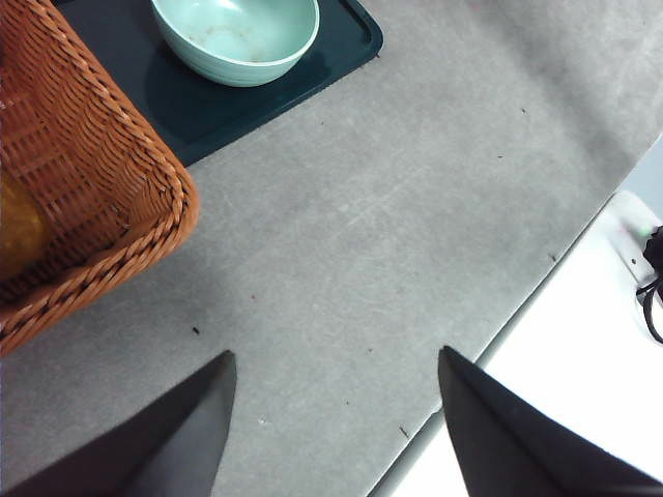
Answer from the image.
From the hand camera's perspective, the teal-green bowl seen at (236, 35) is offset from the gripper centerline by 3.9 in up.
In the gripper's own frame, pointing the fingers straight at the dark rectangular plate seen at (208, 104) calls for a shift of 4.0 in left and 1.9 in up.
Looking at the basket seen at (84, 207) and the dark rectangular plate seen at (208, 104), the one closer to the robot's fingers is the basket.
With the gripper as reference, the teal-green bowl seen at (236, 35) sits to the left.
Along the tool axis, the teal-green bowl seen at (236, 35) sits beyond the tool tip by 12.8 in.
